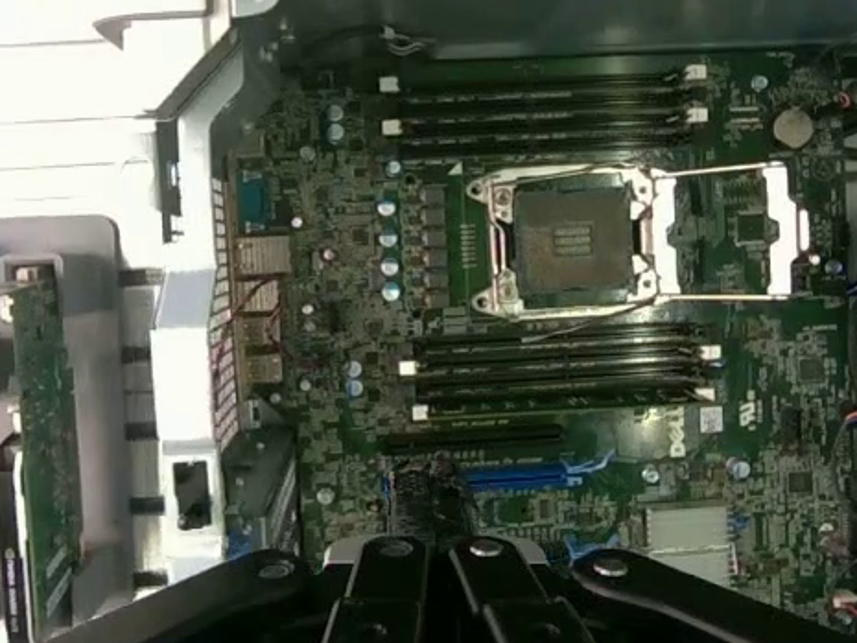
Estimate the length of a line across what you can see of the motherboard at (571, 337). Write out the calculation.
Actual span ≈ 30.5 cm
Opposite edges: (233, 337), (843, 337)
Span in pixels = 843 - 233 = 610 px
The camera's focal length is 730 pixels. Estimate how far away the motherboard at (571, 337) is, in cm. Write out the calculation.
Distance = focal length * actual span / span in pixels = 730 * 30.5 / 610 = 36.5 cm
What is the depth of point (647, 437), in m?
0.366
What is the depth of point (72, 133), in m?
0.371
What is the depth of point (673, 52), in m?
0.354
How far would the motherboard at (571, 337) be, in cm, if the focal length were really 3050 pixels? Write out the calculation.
Distance = focal length * actual span / span in pixels = 3050 * 30.5 / 610 = 152.5 cm
